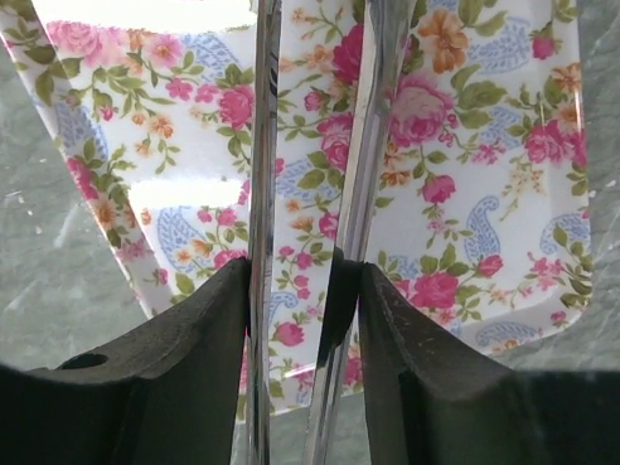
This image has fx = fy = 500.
Input: From the camera's viewpoint, is the point at x=300, y=407 closer in than the point at x=300, y=109?
Output: no
Input: Give the 3D distance separating the point at x=424, y=281 and the point at x=235, y=90. No need to be exact.
Output: Looks like 0.13 m.
Input: Which is more close to camera, the point at x=424, y=281 or the point at x=179, y=106?
Output: Should be the point at x=179, y=106.
Input: Of the two, the point at x=358, y=235 and the point at x=469, y=198, which is closest to the camera?
Output: The point at x=358, y=235, it seems.
Input: What depth does the camera see the point at x=235, y=90 at? No need to be exact.
Output: I'd estimate 0.21 m.
Input: How far from the point at x=179, y=106 is the point at x=358, y=235? No need to be exact.
Output: I'd say 0.11 m.
